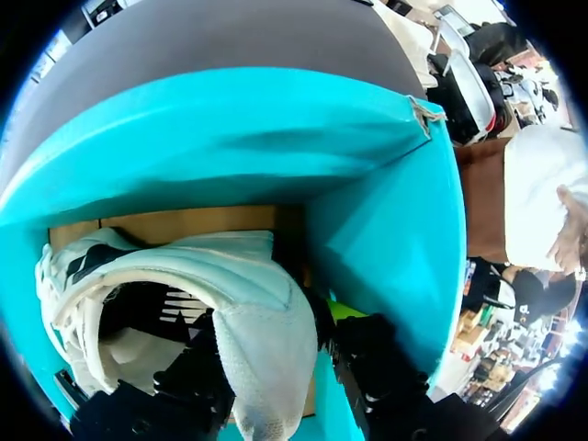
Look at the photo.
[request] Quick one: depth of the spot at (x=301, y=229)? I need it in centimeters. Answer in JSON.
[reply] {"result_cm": 16.6}
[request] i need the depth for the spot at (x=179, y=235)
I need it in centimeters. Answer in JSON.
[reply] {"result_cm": 14.6}
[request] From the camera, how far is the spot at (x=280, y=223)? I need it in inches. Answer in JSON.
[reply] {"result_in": 6.4}
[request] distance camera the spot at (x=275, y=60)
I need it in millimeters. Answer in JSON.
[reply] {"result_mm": 164}
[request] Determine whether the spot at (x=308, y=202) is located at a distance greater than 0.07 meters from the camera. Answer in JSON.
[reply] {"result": true}
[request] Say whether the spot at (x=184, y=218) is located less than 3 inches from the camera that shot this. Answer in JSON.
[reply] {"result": false}
